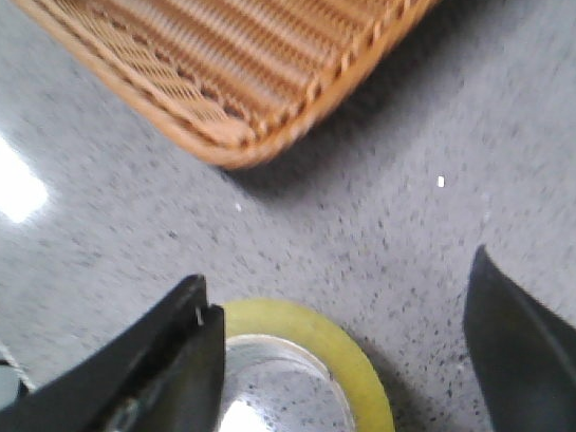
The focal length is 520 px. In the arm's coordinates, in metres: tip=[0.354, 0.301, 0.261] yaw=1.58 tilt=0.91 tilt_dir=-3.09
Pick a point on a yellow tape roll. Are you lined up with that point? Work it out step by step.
Yellow tape roll: pixel (289, 321)
Spot straight below the gripper: (360, 381)
Error right in the picture ≈ -0.028 m
Error up in the picture ≈ 0.022 m
Picture right, in the arm's axes = (cos(yaw), sin(yaw)) = (cos(1.58), sin(1.58)) = (-0.009, 1.000)
Picture up, in the arm's axes = (-sin(yaw), cos(yaw)) = (-1.000, -0.009)
Move = error right × picture right + error up × picture up = -0.028 × (-0.009, 1.000) + 0.022 × (-1.000, -0.009) = (-0.022, -0.028) m
Goal = tip + move = (0.354, 0.301) + (-0.022, -0.028) = (0.332, 0.273) m
Length of the move = √((-0.022)² + (-0.028)²) = 0.036 m
Lined up (within 0.02 m)? 0.036 ≥ 0.02, so no
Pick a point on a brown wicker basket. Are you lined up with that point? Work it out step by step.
Brown wicker basket: pixel (233, 33)
Spot straight below the gripper: (360, 381)
Error right in the picture ≈ -0.071 m
Error up in the picture ≈ 0.210 m
Picture right, in the arm's axes = (cos(yaw), sin(yaw)) = (cos(1.58), sin(1.58)) = (-0.009, 1.000)
Picture up, in the arm's axes = (-sin(yaw), cos(yaw)) = (-1.000, -0.009)
Move = error right × picture right + error up × picture up = -0.071 × (-0.009, 1.000) + 0.210 × (-1.000, -0.009) = (-0.209, -0.073) m
Goal = tip + move = (0.354, 0.301) + (-0.209, -0.073) = (0.145, 0.228) m
Length of the move = √((-0.209)² + (-0.073)²) = 0.221 m
Lined up (within 0.02 m)? 0.221 ≥ 0.02, so no
